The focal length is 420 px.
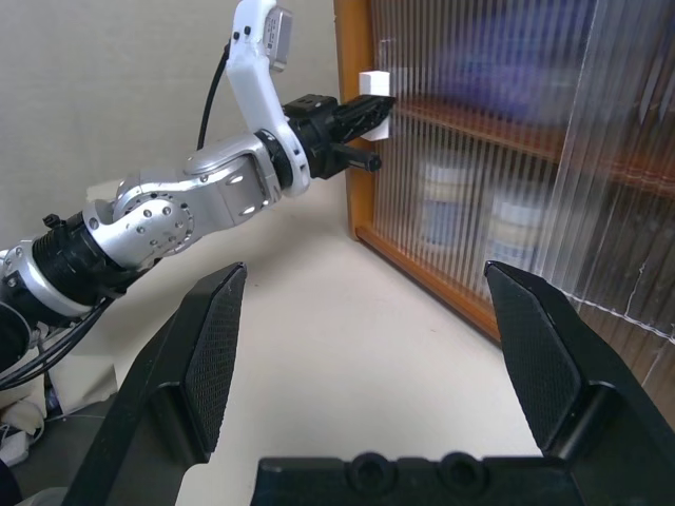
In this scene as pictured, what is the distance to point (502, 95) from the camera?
0.746 feet

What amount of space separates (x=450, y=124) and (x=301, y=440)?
217 mm

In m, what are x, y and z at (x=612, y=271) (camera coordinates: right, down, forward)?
(0.135, 0.009, 0.198)

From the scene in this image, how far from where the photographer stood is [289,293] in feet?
1.186

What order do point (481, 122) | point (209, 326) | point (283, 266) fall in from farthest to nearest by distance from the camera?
point (283, 266)
point (481, 122)
point (209, 326)

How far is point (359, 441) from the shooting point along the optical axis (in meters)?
0.242

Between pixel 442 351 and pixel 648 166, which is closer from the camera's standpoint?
pixel 648 166

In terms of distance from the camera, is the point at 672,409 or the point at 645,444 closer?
the point at 645,444

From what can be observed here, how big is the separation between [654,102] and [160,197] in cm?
25.1

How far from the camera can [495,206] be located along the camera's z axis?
0.831ft

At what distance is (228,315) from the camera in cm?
9.4

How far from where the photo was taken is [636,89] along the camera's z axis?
0.549 feet

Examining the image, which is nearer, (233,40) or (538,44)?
(538,44)

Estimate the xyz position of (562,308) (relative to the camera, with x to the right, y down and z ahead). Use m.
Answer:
(0.045, 0.011, 0.081)

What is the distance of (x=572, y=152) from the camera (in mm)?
195

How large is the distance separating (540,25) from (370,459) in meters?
0.215

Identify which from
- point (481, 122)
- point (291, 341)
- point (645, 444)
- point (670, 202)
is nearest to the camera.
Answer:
point (645, 444)

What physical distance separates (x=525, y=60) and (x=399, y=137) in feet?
0.380

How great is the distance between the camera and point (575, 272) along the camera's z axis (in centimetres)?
21.5

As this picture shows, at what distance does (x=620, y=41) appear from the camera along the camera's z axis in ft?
0.546

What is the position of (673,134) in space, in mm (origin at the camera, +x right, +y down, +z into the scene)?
(135, -47, 163)

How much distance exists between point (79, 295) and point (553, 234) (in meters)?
0.280

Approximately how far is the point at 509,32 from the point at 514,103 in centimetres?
3.6
